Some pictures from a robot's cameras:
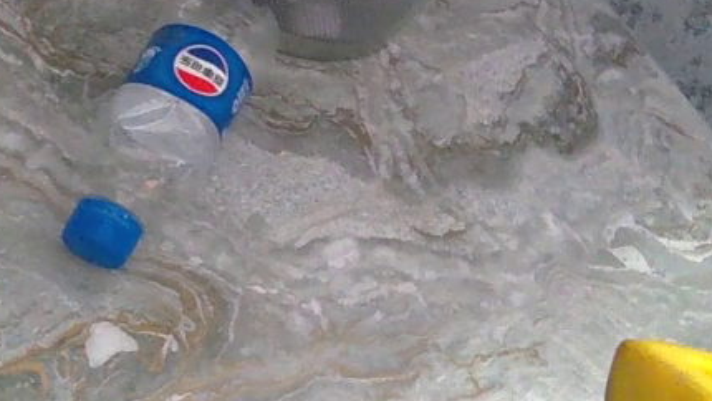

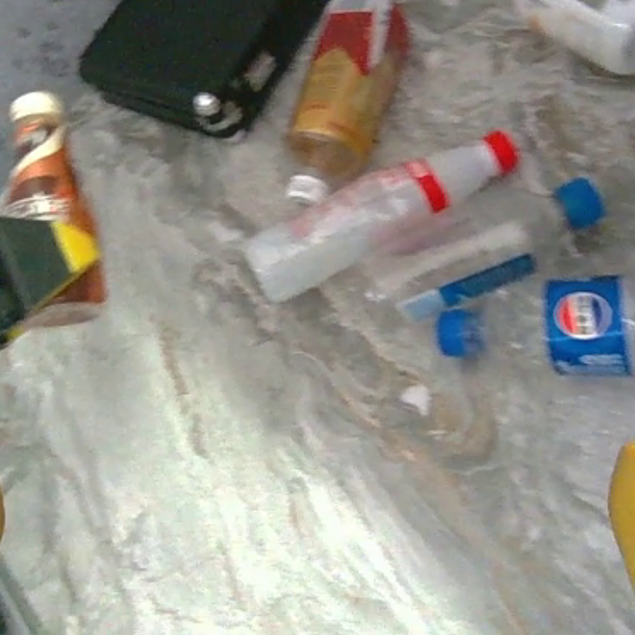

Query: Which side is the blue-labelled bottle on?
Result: right
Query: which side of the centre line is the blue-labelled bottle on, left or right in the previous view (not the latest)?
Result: left
